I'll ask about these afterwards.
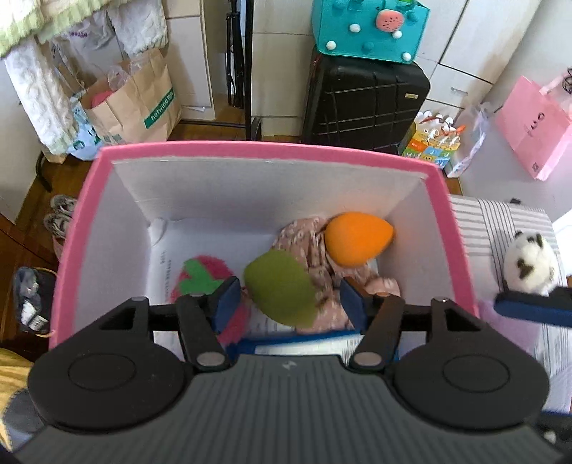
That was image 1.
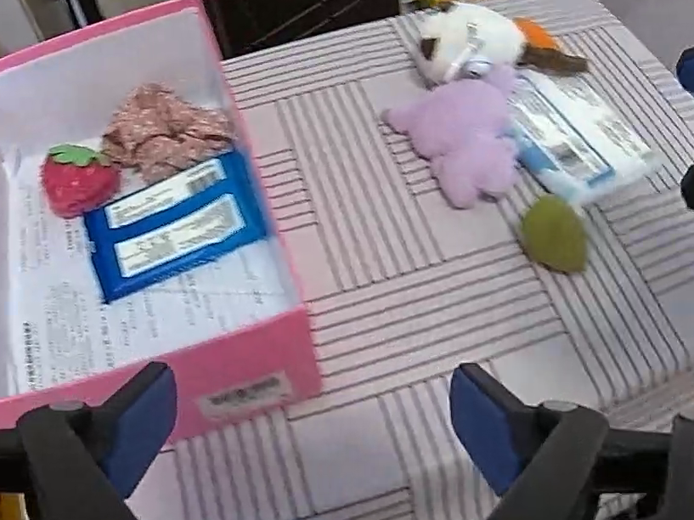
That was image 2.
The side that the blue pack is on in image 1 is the right.
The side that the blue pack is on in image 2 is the left.
